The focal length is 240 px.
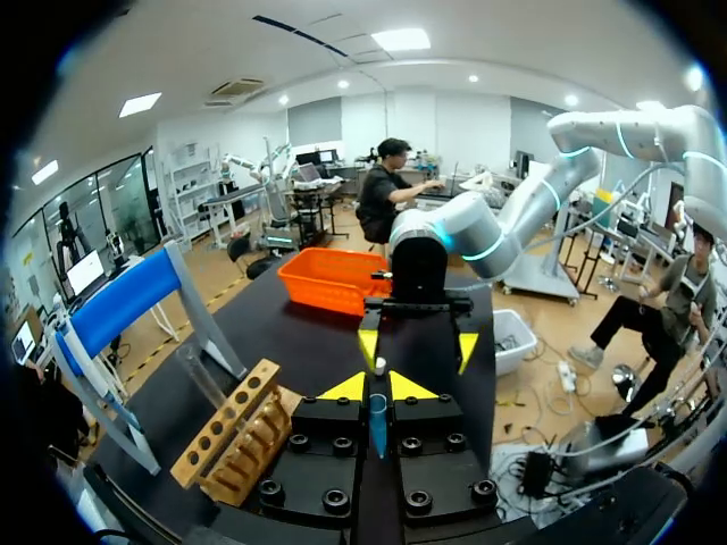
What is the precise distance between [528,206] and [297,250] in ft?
8.550

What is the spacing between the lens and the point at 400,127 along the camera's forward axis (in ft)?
13.891

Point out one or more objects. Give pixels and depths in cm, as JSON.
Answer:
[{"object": "thin blue pipette", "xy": [377, 424], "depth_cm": 9.2}]

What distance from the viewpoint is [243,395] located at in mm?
277

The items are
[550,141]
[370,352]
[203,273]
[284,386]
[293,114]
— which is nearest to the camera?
[370,352]

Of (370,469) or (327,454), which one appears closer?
(327,454)

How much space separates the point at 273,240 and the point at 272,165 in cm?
102.5

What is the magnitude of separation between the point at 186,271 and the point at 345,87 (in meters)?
5.171

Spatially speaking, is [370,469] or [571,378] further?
[571,378]

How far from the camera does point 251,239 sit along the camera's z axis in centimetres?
294.0

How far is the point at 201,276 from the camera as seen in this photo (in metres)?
2.381

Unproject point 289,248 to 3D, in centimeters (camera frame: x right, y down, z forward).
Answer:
(-100.6, -42.3, 267.1)

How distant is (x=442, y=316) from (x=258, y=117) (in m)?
6.223

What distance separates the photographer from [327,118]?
15.416 feet

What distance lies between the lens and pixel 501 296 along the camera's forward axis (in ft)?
6.075

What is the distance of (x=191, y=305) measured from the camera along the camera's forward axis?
12.35 inches

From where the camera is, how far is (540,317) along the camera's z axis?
5.256 ft

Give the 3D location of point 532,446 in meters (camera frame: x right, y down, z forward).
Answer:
(0.712, 0.739, 0.734)
